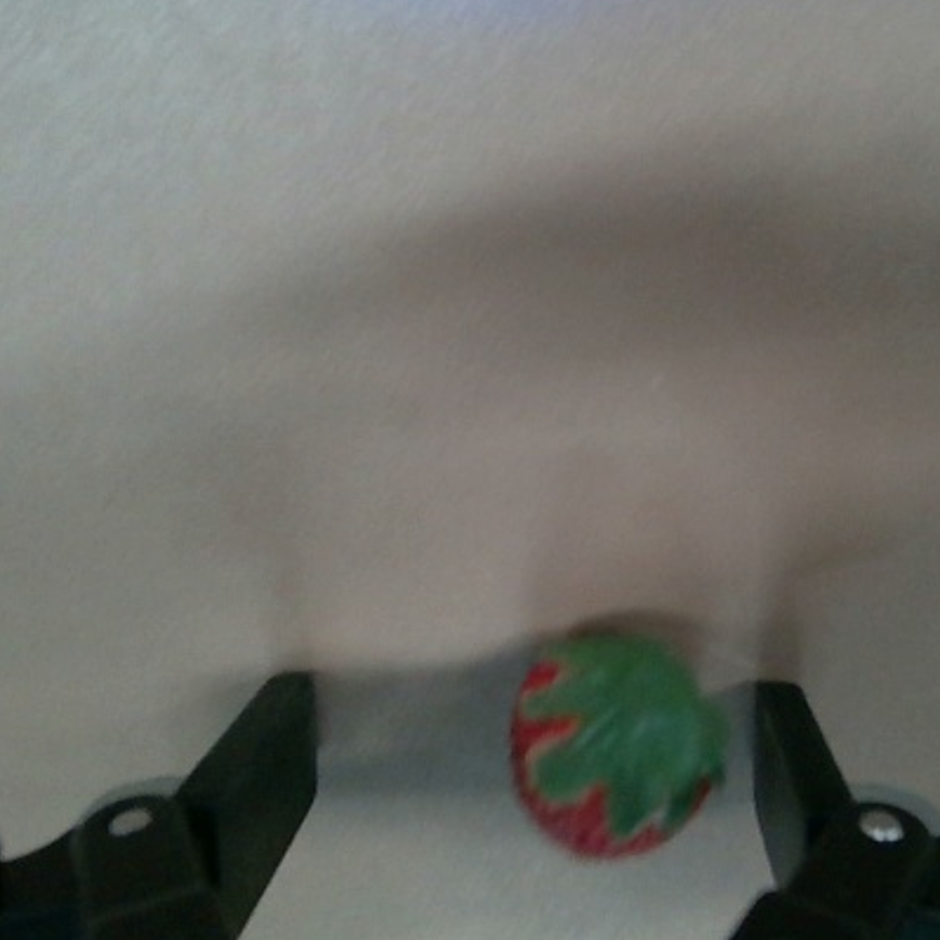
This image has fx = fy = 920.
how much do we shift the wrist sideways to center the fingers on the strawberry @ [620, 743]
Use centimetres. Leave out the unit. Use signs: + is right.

1.3

